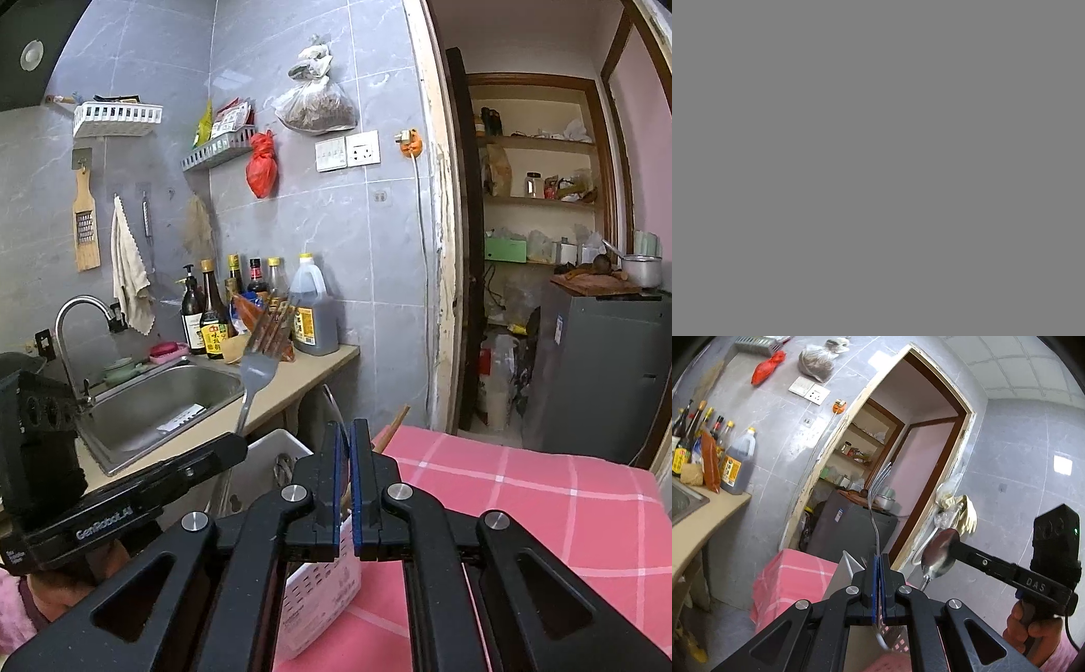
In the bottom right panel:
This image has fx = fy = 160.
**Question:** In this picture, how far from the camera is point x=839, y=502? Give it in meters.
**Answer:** 1.292 m

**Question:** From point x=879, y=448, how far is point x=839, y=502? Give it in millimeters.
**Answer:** 1200 mm

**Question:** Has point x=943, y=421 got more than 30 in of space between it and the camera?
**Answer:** yes

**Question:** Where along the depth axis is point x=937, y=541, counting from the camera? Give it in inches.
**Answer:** 6.0 in

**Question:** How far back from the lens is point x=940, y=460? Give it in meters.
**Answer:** 1.088 m

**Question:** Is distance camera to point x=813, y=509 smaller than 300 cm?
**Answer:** yes

